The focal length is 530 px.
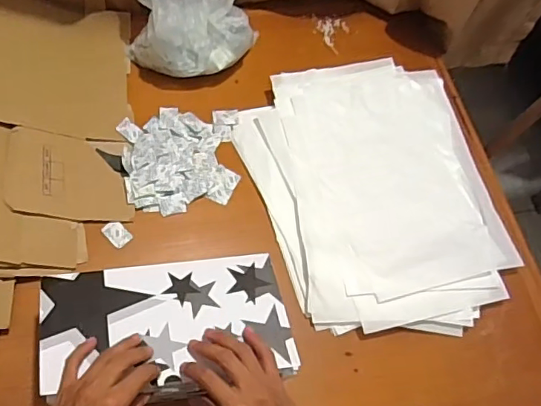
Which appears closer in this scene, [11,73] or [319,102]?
[11,73]

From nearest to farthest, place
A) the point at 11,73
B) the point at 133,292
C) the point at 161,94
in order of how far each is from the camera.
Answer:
the point at 133,292 < the point at 11,73 < the point at 161,94

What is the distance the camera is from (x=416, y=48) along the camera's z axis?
101.8cm

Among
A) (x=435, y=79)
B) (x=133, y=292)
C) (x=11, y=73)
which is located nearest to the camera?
(x=133, y=292)

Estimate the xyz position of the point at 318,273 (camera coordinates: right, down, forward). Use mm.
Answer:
(58, 97, 748)

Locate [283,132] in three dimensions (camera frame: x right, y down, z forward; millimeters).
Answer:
(12, -108, 849)

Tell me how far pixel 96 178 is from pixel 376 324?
441 millimetres

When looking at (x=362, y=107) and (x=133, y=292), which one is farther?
(x=362, y=107)

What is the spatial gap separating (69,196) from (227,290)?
0.927 ft

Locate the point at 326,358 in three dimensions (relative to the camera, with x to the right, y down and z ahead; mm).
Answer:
(69, 211, 735)

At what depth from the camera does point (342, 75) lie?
3.038 ft

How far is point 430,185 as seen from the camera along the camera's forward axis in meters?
0.866

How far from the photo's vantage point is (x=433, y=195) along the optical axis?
85.4cm

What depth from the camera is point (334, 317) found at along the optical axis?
735mm

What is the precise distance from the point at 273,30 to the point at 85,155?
43.0cm

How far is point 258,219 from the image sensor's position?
79.6 cm

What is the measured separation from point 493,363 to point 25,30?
2.785ft

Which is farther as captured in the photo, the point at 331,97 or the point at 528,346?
the point at 331,97

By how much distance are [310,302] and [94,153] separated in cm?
38.3

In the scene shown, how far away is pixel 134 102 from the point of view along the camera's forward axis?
2.763 feet

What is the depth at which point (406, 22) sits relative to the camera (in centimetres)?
101.7

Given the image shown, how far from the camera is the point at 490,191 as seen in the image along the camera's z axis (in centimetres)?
91.0

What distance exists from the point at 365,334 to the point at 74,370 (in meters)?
0.395
